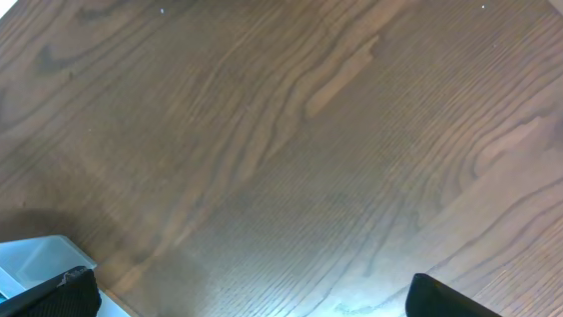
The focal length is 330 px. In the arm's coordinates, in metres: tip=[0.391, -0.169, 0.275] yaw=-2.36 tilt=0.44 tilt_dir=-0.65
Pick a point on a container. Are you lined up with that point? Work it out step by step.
Container: at (21, 265)
Where the gripper would land: (264, 210)
Offset right in the image ≈ -0.231 m
Offset up in the image ≈ -0.050 m
Image right, in the arm's axes = (cos(yaw), sin(yaw)) = (cos(-2.36), sin(-2.36)) = (-0.710, -0.704)
Image up, in the arm's axes = (-sin(yaw), cos(yaw)) = (0.704, -0.710)
Move = offset right · image right + offset up · image up = -0.231 · (-0.710, -0.704) + (-0.050) · (0.704, -0.710) = (0.129, 0.198) m
Target = tip + move = (0.391, -0.169) + (0.129, 0.198) = (0.520, 0.029) m
Distance to move = √(0.129² + 0.198²) = 0.236 m
Lined up (within 0.02 m)? 0.236 ≥ 0.02, so no
